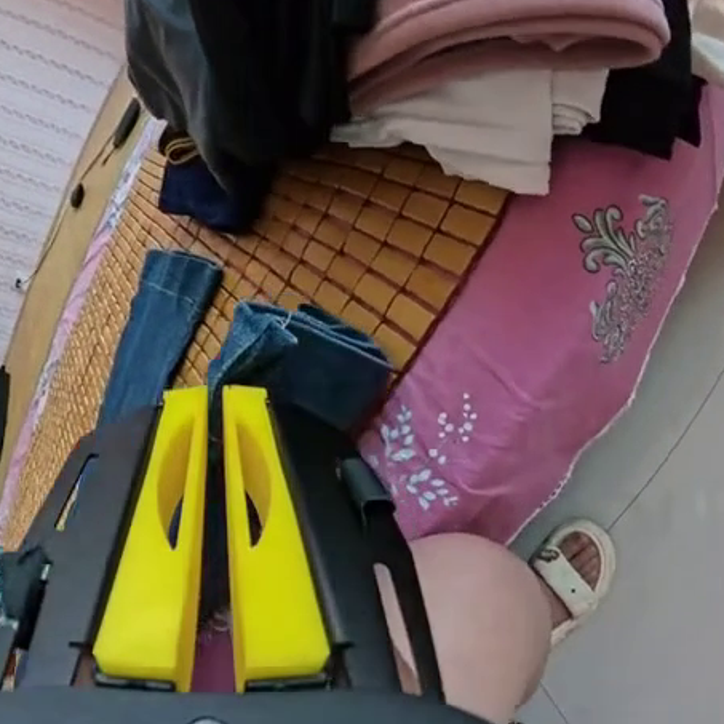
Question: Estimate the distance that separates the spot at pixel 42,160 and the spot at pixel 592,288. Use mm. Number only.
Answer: 2186

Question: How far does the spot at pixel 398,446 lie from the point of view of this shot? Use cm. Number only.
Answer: 33.1

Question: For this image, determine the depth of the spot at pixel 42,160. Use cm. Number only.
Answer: 156.3

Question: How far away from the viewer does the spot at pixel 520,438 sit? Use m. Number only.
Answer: 0.323

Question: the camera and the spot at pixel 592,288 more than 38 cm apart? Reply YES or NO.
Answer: NO

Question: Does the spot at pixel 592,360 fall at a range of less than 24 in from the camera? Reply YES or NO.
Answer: YES

